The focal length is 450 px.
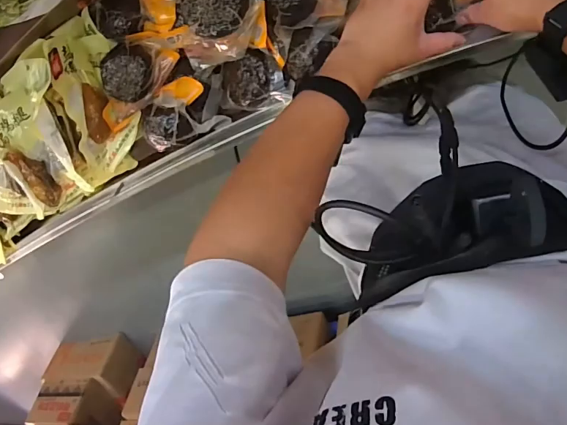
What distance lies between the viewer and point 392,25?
1.317 feet

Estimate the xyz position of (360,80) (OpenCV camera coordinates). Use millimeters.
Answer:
(68, -121, 396)

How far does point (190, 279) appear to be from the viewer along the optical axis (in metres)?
0.287

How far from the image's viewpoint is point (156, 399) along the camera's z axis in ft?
0.780

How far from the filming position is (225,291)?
273 millimetres

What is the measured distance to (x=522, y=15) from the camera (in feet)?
1.159

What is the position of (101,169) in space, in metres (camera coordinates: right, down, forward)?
(-0.264, -0.063, 0.611)

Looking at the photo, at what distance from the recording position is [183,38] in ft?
1.773

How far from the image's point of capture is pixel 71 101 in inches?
21.86

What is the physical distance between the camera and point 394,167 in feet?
1.750

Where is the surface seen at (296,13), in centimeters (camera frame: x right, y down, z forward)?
(0.9, -23.9, 50.5)

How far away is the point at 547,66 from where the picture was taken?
350 mm
